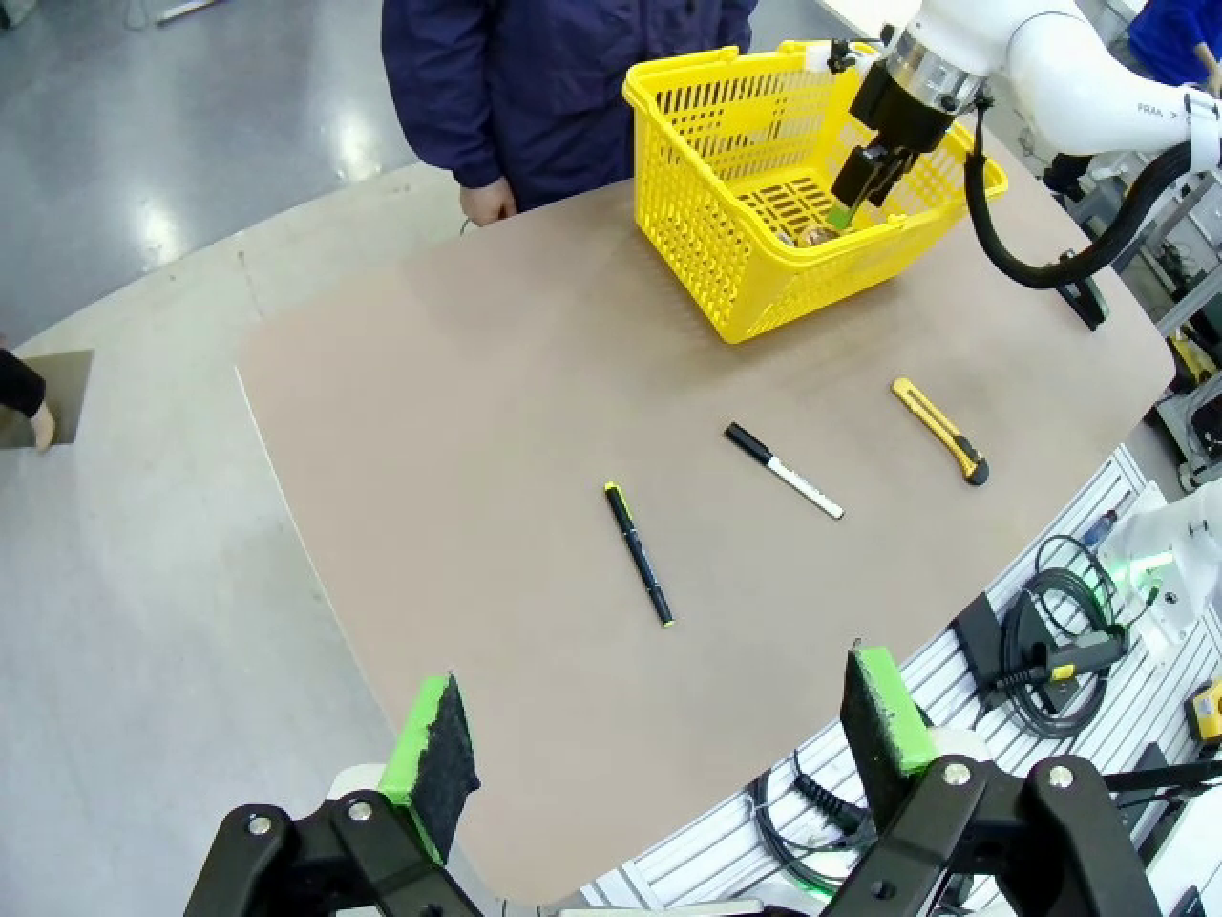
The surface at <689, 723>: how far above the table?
Its height is 0.0 cm.

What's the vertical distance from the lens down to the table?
The camera is at 55.9 cm.

